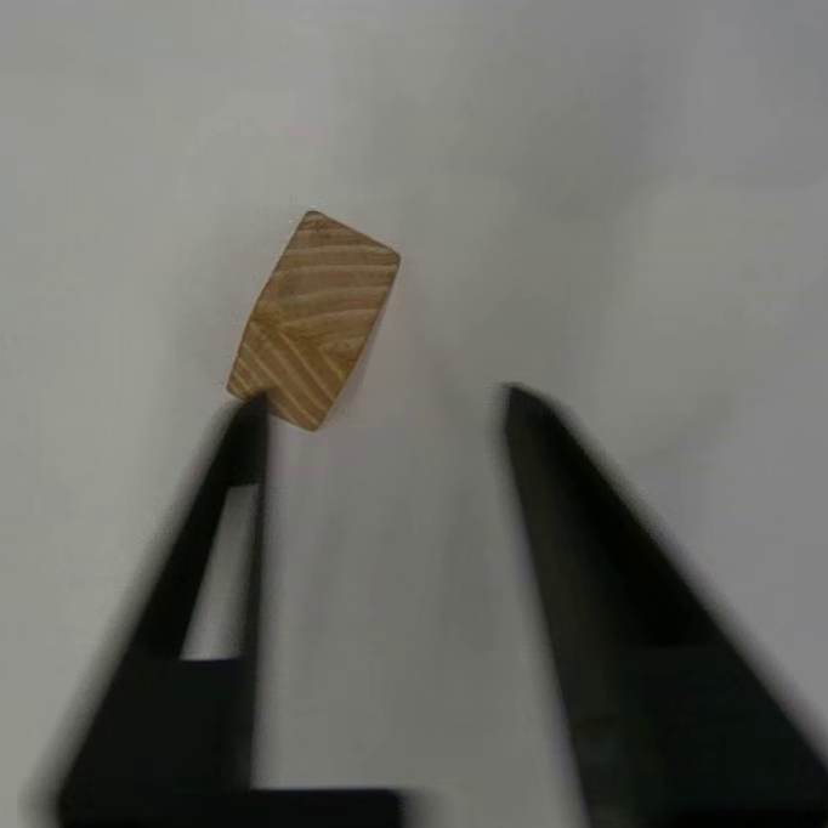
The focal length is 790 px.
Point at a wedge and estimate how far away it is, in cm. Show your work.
Position in the image: (315, 318)
Endpoints: (258, 295), (366, 348)
Apparent span = sqrt((366 - 258)^2 + (348 - 295)^2) = 120 px
True span: about 2.6 cm
Distance = focal length * true span / apparent span = 790 * 2.6 / 120 = 17.1 cm
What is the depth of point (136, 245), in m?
0.186
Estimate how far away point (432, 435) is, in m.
0.195
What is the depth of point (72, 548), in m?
0.208
